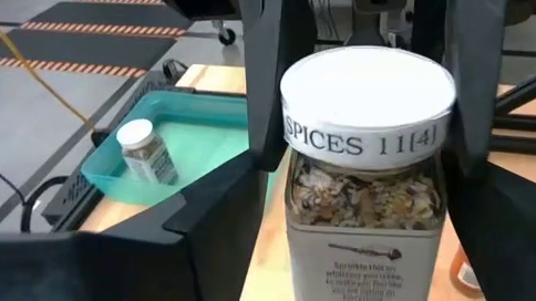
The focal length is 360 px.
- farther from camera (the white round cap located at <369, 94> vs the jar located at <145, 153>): The jar
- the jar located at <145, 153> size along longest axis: 4 in
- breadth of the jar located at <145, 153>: 2 in
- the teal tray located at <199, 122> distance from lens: 25 in
